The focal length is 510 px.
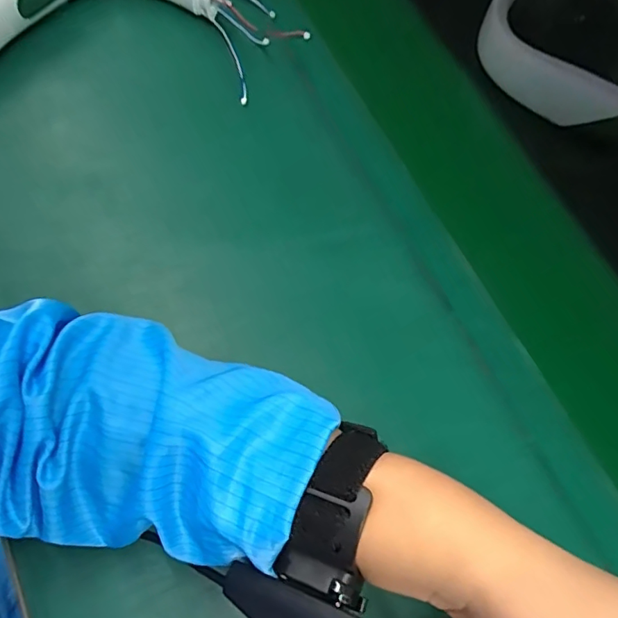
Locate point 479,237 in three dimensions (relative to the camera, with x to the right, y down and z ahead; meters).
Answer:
(0.231, -0.093, 0.704)

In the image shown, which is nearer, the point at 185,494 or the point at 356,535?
the point at 356,535

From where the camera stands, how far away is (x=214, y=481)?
0.210 metres

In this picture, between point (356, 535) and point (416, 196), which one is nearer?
point (356, 535)

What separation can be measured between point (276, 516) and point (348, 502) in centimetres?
3.0

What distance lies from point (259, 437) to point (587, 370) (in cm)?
68.6

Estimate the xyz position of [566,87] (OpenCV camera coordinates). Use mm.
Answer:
(254, -215, 530)

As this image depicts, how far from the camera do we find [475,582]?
17.4 centimetres

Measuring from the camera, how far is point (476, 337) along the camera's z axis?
40.6 cm

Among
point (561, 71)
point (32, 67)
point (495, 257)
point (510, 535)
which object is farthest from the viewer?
point (495, 257)

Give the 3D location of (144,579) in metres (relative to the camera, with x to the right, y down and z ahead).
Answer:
(-0.100, 0.165, 0.291)

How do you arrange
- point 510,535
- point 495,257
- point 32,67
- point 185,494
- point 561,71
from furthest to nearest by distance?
point 495,257 → point 561,71 → point 32,67 → point 185,494 → point 510,535

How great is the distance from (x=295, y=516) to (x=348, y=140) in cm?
37.9

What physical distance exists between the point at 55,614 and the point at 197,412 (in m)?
0.170

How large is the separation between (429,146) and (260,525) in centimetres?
50.1

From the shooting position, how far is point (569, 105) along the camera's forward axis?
532 mm

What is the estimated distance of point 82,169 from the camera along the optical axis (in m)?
0.441

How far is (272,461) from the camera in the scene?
21.5 centimetres

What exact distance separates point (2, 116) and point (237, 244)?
9.31 inches

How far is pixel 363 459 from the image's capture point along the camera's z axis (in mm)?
213

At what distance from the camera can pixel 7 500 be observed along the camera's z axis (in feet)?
0.734

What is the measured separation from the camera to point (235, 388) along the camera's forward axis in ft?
0.776

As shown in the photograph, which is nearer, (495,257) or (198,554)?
(198,554)
